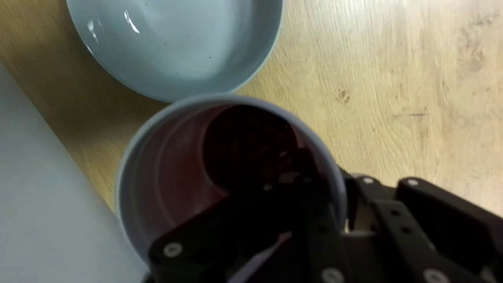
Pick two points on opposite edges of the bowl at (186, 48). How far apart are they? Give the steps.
Physical size ≈ 15.5 cm
Edge pixels: (89, 50), (270, 50)
Apparent size = 270 − 89 = 181 px
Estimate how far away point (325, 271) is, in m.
0.071
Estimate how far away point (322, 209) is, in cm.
10.0
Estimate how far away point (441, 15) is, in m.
0.316
